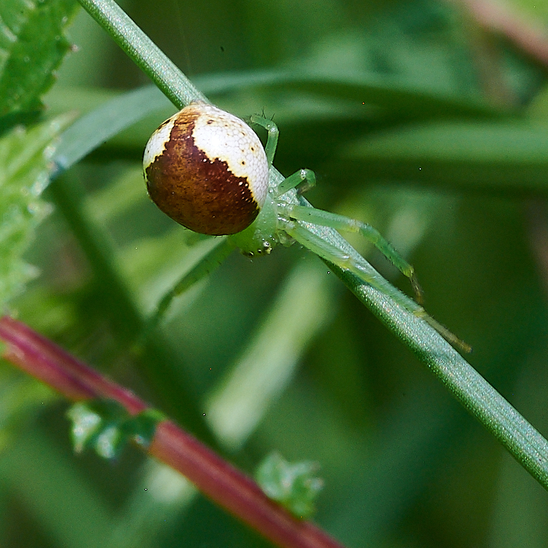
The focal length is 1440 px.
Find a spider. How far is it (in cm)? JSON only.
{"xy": [250, 201], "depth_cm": 4.6}
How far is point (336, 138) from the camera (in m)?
0.059
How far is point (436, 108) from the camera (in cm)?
6.1
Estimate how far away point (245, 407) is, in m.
0.067
